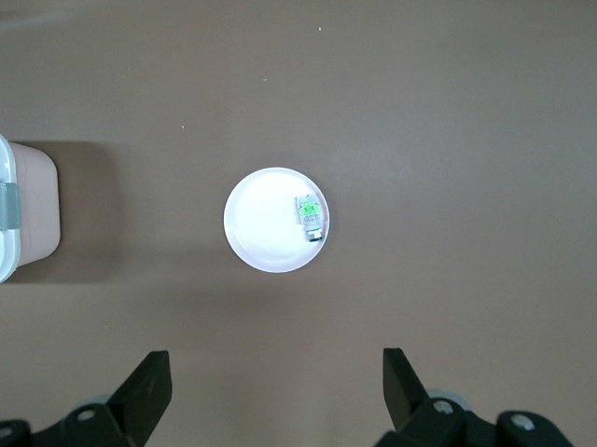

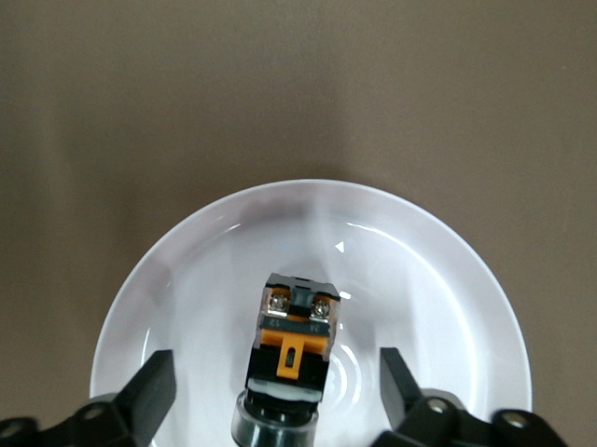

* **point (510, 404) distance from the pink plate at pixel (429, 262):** 72 mm.
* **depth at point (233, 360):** 160 mm.
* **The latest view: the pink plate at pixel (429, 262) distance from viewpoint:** 158 mm.
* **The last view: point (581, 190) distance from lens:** 169 mm.
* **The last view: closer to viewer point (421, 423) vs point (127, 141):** Point (421, 423).
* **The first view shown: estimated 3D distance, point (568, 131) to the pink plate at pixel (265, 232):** 568 mm.
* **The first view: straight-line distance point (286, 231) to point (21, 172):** 414 mm.
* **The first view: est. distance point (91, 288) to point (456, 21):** 810 mm.
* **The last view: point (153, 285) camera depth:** 155 mm.
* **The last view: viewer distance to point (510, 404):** 156 mm.
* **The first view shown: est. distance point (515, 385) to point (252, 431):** 501 mm.
